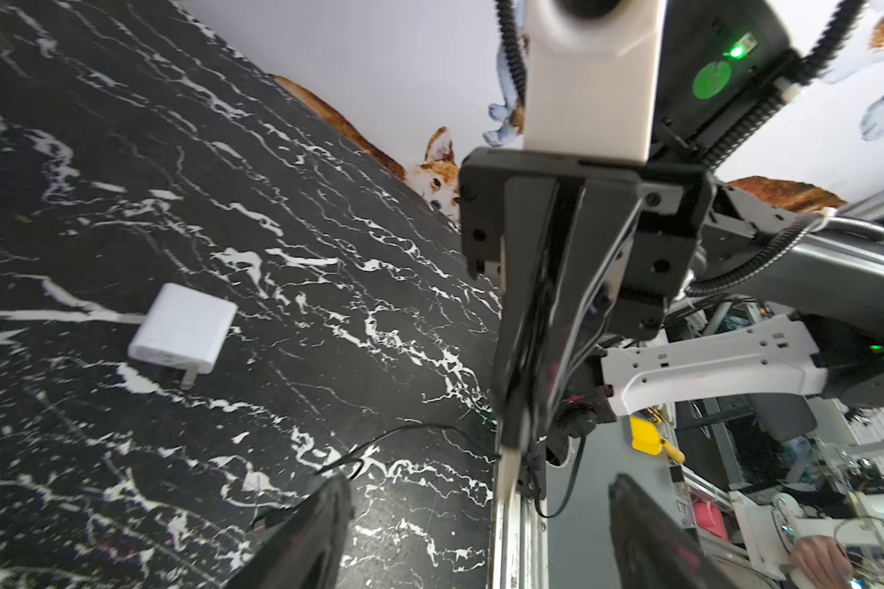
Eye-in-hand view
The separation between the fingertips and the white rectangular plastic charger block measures 27.3 centimeters.
